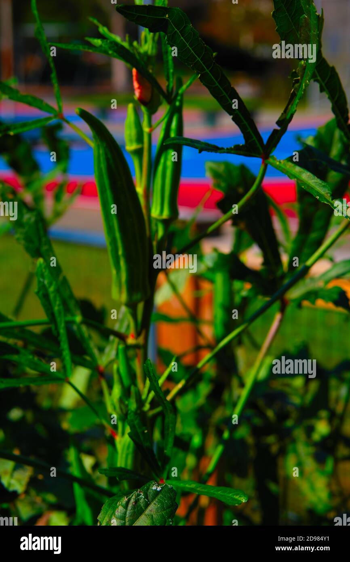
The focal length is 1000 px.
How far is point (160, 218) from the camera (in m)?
0.81
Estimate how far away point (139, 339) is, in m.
0.83
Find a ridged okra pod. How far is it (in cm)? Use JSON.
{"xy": [119, 217], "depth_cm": 77.5}
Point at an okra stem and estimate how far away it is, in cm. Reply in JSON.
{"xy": [146, 167], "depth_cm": 80.7}
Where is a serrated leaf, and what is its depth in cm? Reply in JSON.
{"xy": [197, 62], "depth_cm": 70.0}
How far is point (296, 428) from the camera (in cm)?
114.1
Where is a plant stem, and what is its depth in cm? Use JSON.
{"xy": [241, 400], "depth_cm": 86.2}
